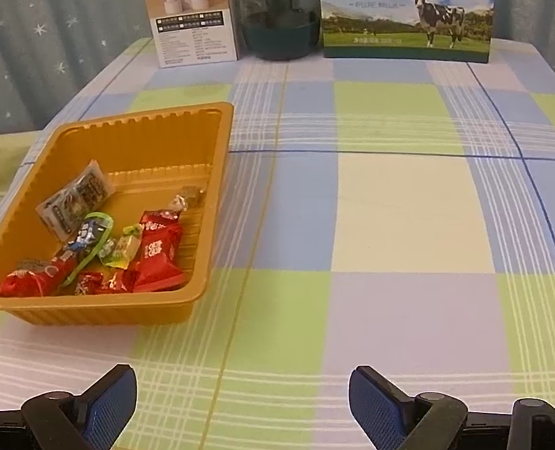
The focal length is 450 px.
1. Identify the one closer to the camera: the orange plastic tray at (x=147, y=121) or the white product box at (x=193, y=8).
the orange plastic tray
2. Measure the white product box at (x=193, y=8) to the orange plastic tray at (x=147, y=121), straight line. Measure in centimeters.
approx. 29.0 cm
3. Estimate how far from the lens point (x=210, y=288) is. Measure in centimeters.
approx. 38.8 cm
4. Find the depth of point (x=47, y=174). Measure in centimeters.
approx. 45.1 cm
